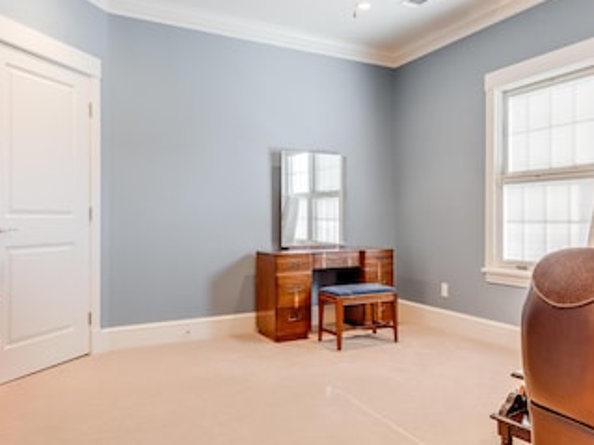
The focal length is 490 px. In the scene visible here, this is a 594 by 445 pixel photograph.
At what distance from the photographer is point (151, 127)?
13.9 feet

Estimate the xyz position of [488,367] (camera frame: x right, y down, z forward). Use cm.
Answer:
(135, 102, 332)

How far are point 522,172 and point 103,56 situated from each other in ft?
11.4

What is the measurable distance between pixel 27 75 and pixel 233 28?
178cm

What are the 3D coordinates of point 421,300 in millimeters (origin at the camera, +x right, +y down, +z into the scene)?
(1275, 788, 4853)

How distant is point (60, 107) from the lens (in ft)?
12.0

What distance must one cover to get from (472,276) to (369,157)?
1.68 m

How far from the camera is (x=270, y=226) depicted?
4.68 meters

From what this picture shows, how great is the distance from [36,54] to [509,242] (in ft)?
12.4

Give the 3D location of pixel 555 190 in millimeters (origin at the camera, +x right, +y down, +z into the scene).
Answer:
(2010, -244, 3637)

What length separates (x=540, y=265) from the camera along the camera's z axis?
887 millimetres

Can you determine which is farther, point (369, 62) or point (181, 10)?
point (369, 62)

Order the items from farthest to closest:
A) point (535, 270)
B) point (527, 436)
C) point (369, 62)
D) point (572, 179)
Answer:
point (369, 62), point (572, 179), point (527, 436), point (535, 270)

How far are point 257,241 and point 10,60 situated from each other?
230cm

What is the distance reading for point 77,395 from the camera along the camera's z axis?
304 cm

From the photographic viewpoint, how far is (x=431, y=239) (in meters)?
4.76

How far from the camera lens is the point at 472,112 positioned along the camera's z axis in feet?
14.0

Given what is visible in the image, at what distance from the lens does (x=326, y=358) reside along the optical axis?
3702mm

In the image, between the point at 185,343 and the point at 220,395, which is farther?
the point at 185,343

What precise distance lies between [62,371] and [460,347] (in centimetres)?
294

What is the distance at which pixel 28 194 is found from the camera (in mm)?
3436

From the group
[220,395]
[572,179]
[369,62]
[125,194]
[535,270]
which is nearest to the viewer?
[535,270]

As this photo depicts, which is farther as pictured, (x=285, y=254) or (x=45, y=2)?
(x=285, y=254)
